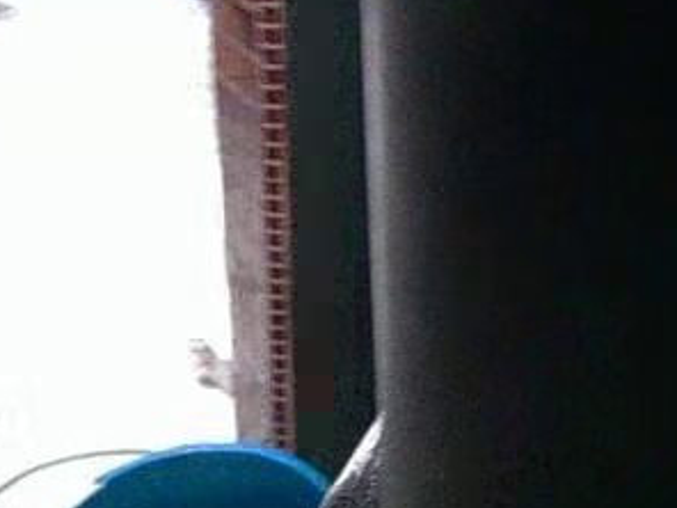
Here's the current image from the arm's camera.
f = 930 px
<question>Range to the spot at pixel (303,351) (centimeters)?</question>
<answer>103.4 cm</answer>
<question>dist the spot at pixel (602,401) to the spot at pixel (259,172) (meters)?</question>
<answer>0.924 m</answer>
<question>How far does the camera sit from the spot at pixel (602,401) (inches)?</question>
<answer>2.3 in</answer>
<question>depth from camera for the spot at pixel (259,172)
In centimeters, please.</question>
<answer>97.3 cm</answer>
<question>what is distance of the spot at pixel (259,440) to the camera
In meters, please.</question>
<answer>1.148 m</answer>
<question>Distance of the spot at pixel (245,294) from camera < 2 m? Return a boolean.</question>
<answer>True</answer>
